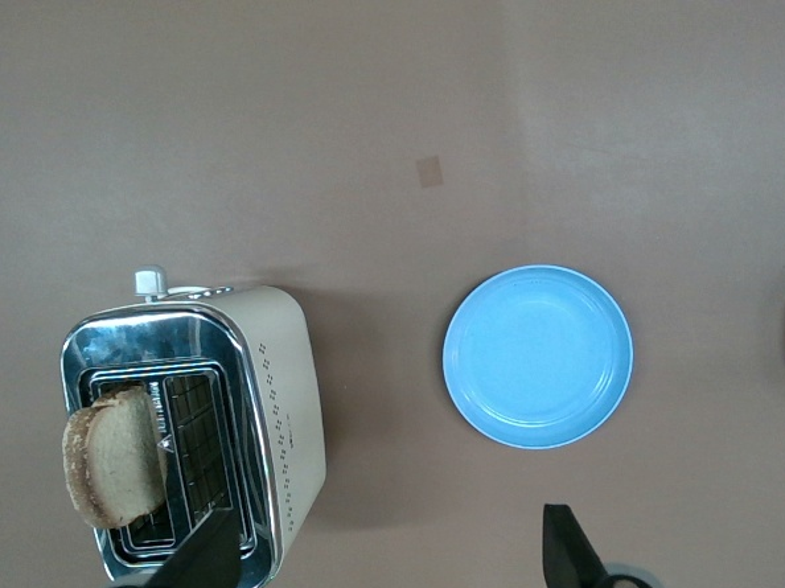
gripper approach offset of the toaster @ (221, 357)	8.7 in
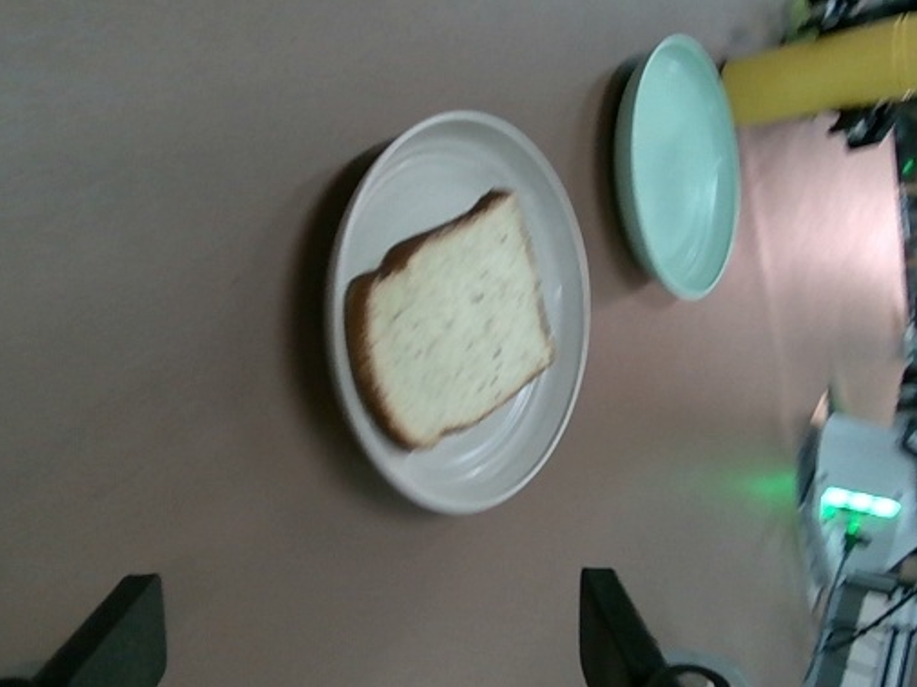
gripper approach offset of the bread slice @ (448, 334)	7.5 in
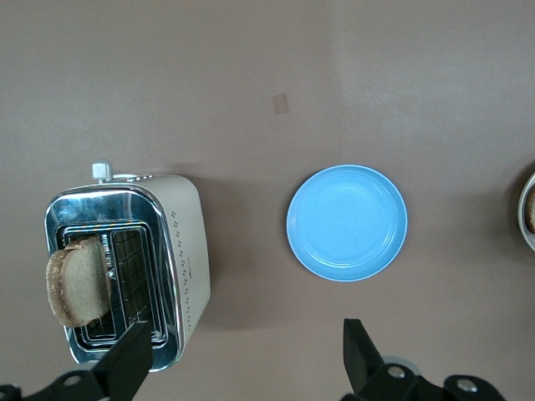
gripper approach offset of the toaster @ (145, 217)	8.6 in
